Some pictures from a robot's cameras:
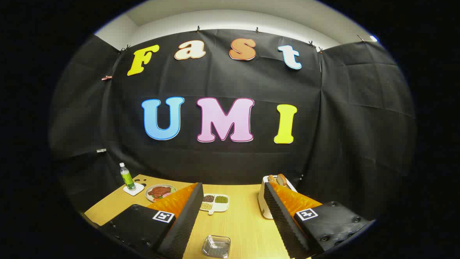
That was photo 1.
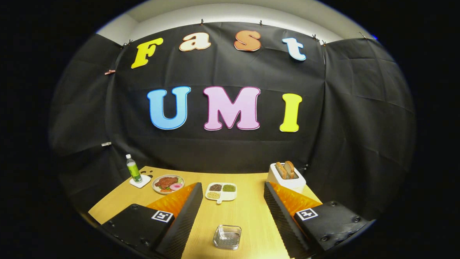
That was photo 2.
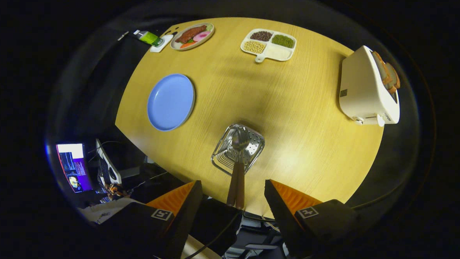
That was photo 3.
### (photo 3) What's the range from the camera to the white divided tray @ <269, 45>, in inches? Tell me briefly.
The white divided tray @ <269, 45> sits 11.6 inches from the camera.

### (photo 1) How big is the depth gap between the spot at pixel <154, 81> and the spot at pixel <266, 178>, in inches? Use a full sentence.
Depth-wise, the spot at pixel <154, 81> exceeds the spot at pixel <266, 178> by 8.4 inches.

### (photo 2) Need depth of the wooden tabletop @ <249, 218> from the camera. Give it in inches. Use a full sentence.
The wooden tabletop @ <249, 218> has a depth from the camera of 15.3 inches.

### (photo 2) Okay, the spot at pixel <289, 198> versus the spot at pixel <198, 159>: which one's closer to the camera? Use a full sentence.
Comparing the spot at pixel <289, 198> and the spot at pixel <198, 159>, the smaller distance from the camera belongs to the spot at pixel <289, 198>.

